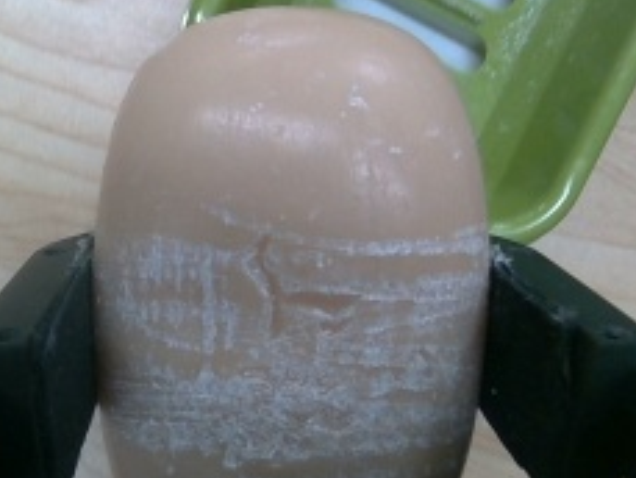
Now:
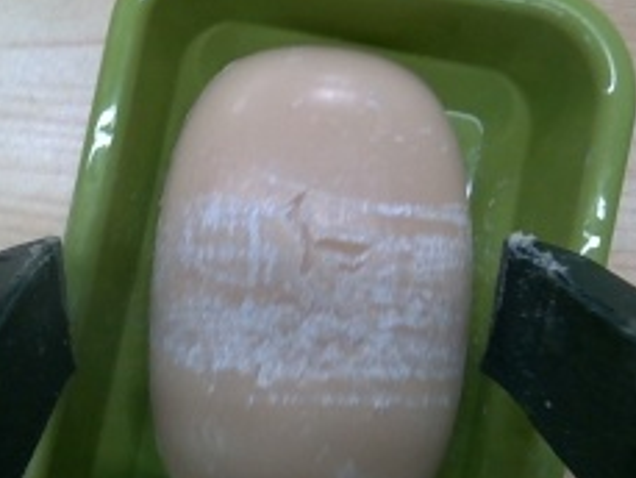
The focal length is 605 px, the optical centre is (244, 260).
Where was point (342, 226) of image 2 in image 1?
moved
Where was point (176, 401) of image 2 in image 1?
moved
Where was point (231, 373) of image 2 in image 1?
moved
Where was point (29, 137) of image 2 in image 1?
out of view
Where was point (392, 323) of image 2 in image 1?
moved
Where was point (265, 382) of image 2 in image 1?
moved
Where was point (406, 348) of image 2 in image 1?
moved
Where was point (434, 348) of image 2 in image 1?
moved
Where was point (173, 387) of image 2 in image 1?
moved
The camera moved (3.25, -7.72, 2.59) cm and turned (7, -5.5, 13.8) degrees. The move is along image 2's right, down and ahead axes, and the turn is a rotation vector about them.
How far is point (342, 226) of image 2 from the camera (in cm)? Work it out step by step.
Same point in image 1: it moved, so can't triangulate
Depth by eye ~ 7.0 cm
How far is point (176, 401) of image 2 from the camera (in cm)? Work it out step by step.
Same point in image 1: it moved, so can't triangulate
Depth by eye ~ 7.8 cm
